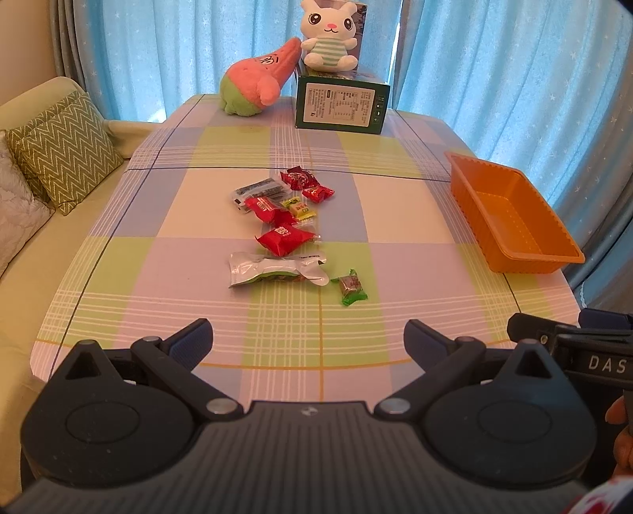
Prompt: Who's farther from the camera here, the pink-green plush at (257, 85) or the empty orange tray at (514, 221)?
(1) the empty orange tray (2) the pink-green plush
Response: 2

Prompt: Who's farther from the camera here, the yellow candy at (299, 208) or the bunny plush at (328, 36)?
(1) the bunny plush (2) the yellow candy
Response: 1

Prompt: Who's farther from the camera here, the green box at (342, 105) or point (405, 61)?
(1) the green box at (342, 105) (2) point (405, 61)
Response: 2

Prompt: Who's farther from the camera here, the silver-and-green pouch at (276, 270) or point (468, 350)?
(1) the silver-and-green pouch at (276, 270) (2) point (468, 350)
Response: 1

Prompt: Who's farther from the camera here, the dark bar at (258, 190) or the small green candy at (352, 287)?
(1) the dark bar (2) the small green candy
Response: 1

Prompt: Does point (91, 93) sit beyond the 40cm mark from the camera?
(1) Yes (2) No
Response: 1

